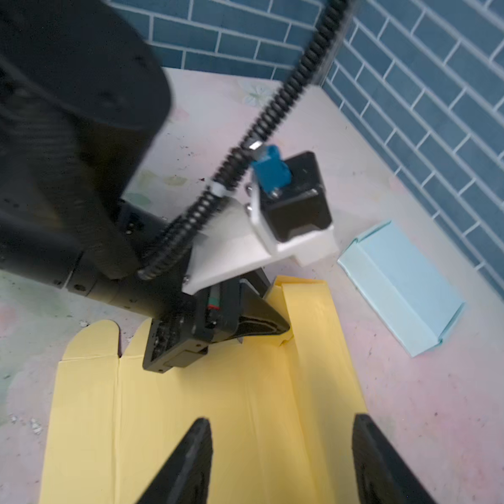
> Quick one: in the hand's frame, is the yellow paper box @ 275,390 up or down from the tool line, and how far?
12.8 cm down
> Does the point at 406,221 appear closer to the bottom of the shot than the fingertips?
no
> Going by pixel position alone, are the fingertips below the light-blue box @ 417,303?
yes
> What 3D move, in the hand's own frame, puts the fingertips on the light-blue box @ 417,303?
17.4 cm right, then 10.9 cm down, then 23.3 cm forward
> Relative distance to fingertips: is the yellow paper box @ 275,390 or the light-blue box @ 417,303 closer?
the yellow paper box
